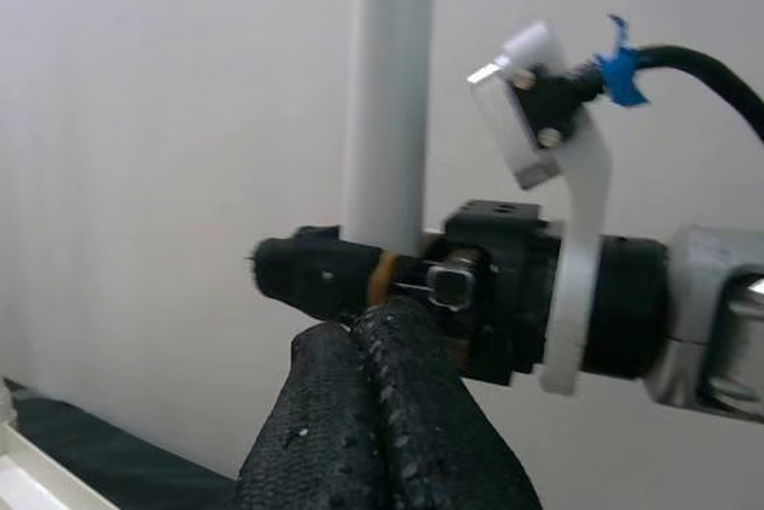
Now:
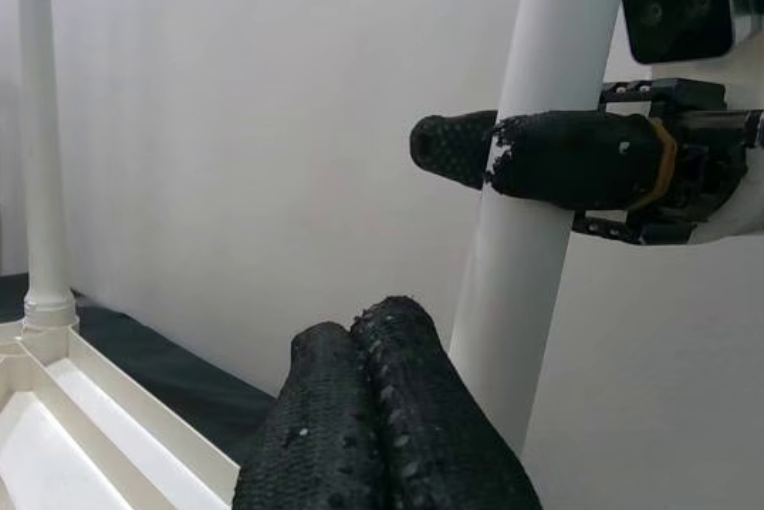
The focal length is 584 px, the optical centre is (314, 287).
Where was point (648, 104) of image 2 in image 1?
moved
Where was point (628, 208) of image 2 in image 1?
moved
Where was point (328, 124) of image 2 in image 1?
[244, 203]
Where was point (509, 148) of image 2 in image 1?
moved
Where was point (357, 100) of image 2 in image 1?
[267, 179]
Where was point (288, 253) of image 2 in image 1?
[219, 328]
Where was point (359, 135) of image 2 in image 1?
[273, 212]
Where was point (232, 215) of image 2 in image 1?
[162, 295]
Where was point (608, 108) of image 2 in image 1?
moved
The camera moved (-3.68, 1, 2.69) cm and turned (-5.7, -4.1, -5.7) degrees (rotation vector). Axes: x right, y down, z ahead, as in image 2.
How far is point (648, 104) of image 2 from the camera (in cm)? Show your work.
In image 1: it moved, so can't triangulate
Depth ≈ 20.6 cm
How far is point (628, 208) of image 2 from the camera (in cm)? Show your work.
In image 1: it moved, so can't triangulate
Depth ≈ 20.6 cm
